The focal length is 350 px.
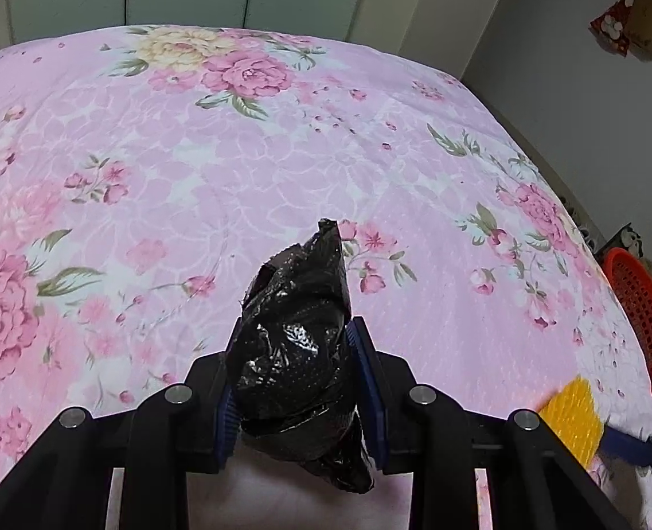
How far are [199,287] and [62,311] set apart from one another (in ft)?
0.224

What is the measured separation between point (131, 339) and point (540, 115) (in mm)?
2368

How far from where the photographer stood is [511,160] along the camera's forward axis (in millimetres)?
321

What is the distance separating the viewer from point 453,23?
835 millimetres

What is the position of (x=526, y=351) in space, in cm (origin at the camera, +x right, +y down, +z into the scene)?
(12.6, 5.5, 19.2)

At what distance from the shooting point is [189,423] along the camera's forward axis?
0.068 m

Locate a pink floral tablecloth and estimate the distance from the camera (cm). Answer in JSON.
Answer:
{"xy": [160, 160], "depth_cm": 19.2}

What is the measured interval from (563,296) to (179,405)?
270 mm

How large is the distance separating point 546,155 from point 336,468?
2.328 metres

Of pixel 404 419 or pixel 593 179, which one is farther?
pixel 593 179

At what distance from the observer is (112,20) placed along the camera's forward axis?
0.670 metres

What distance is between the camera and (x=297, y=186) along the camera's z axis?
0.694 feet

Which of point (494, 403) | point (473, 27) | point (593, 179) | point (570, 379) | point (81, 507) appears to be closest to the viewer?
point (81, 507)

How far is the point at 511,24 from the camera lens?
165.7 centimetres

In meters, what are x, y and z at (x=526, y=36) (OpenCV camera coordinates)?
(1.307, -1.389, 1.615)

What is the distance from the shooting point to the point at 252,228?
0.185 m

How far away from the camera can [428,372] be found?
0.167 meters

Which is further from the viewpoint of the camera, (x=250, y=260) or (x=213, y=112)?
(x=213, y=112)
